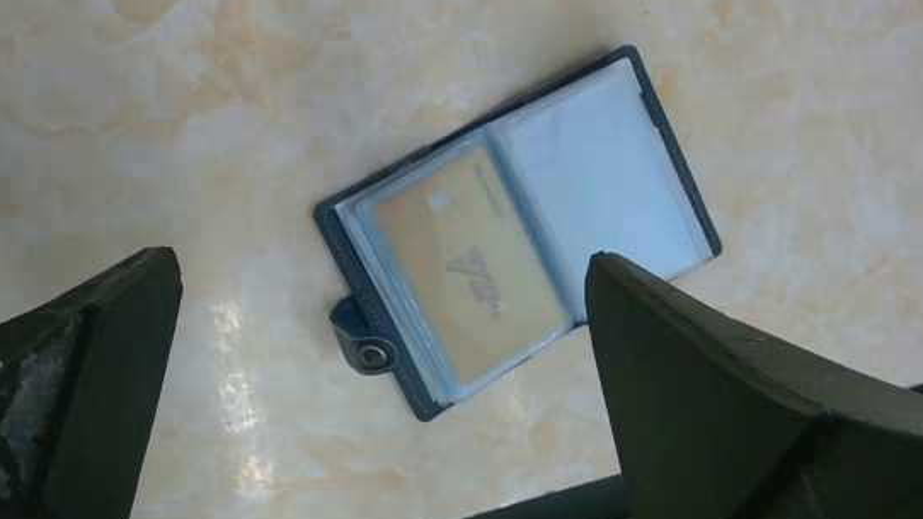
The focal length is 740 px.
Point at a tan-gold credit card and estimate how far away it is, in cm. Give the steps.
Position in the image: (452, 227)
Edges: (427, 177), (517, 353)
Size in pixels = √((517 − 427)² + (353 − 177)²) = 198 px
Physical size ≈ 8.4 cm
Distance from the camera = focal length × physical size ÷ size in pixels = 740 × 8.4 ÷ 198 = 31.4 cm
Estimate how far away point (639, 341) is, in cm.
11.7
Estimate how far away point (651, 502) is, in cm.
11.3
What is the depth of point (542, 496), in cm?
33.4
